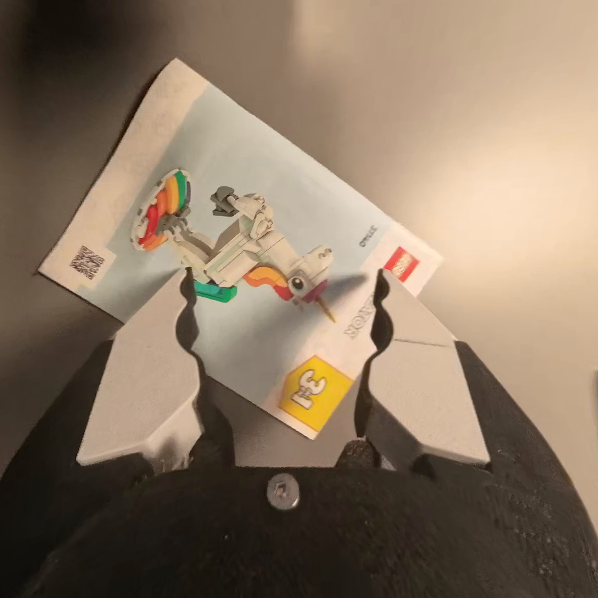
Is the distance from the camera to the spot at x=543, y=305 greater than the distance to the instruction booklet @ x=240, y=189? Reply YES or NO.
YES
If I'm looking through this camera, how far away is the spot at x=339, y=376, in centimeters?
16.6cm
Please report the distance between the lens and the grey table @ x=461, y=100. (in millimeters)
156mm
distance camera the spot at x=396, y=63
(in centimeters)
15.0cm
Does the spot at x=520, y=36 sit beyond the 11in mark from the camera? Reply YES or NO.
NO
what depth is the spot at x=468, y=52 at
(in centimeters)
15.4cm
